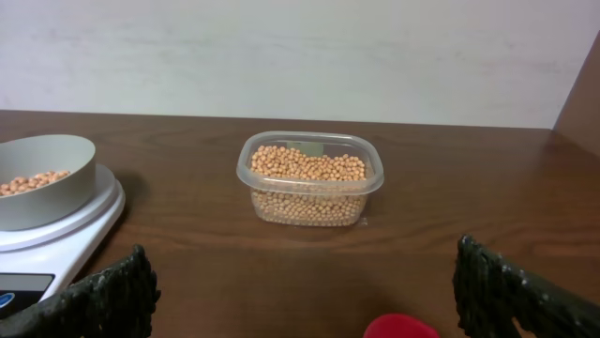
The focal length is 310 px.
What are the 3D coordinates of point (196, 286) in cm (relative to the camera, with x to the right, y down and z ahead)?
(-9.3, 11.0, 27.9)

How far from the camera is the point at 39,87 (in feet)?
1.890

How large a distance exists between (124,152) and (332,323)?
0.408m

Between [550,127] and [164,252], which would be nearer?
[164,252]

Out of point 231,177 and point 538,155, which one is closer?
point 231,177

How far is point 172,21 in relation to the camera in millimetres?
521

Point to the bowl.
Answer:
(42, 203)

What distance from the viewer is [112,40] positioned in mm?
536

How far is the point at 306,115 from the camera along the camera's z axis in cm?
61.3

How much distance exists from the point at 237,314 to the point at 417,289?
0.167 m

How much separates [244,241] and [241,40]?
0.373 meters

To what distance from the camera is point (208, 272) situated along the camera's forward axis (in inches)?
11.52

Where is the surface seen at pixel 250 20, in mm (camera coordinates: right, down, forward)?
(-80, -254, 523)

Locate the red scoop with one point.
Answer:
(401,326)

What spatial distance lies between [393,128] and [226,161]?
0.337m

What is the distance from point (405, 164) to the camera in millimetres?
484

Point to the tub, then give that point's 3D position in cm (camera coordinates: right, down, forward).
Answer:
[246, 174], at (-5.2, 0.7, 31.2)

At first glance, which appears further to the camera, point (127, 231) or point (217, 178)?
point (217, 178)

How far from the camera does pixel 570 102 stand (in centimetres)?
60.4

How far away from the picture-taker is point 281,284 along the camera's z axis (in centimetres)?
28.6
